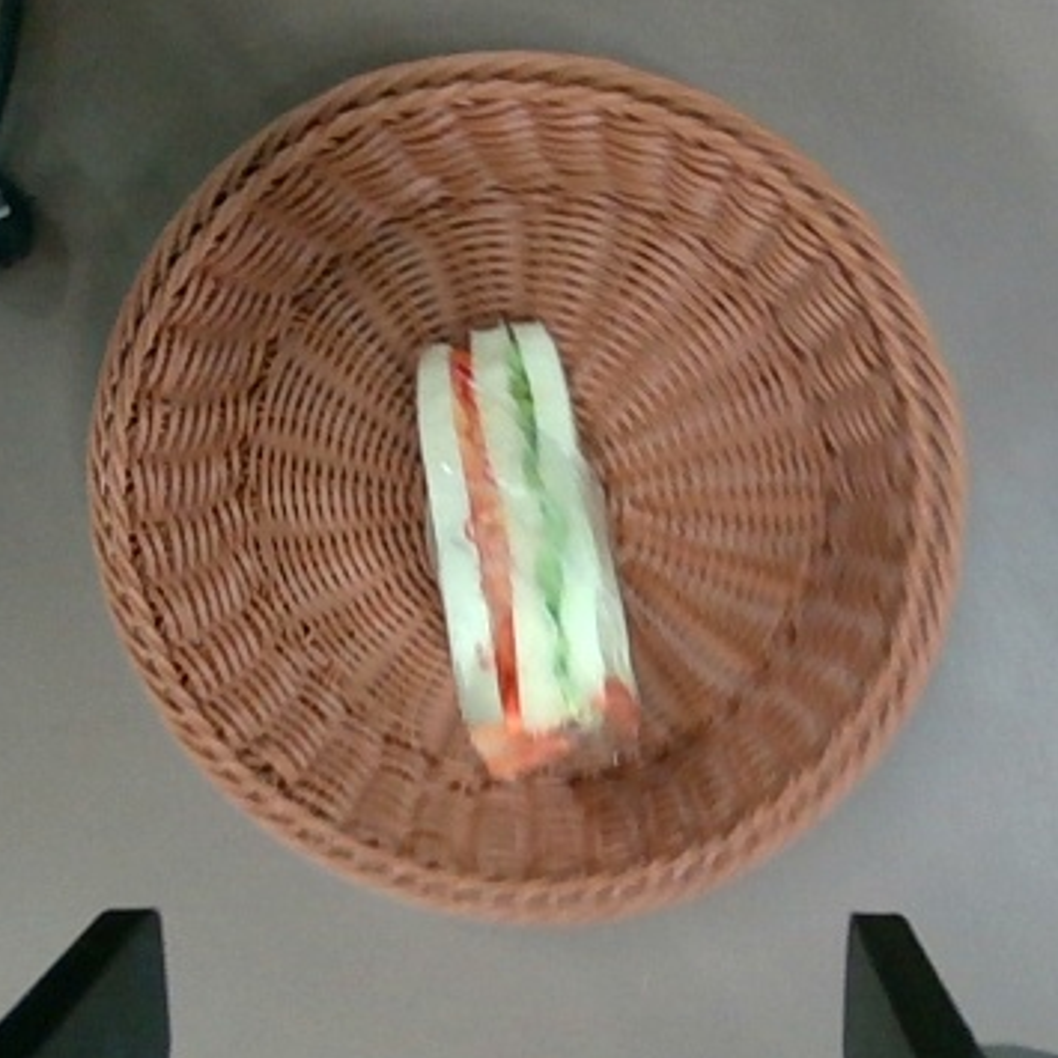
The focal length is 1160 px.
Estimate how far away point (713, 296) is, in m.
0.407
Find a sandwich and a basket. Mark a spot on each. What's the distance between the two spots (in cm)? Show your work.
Sandwich: at (523, 552), depth ~ 34.4 cm
Basket: at (236, 424), depth ~ 42.5 cm
Gap across the image ~ 12.1 cm
Depth gap = 42.5 - 34.4 = 8.1 cm
Straight-line distance = sqrt(gap across the image**2 + depth gap**2) = sqrt(12.1**2 + 8.1**2) = 14.6 cm
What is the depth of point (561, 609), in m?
0.336
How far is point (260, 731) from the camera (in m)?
0.423
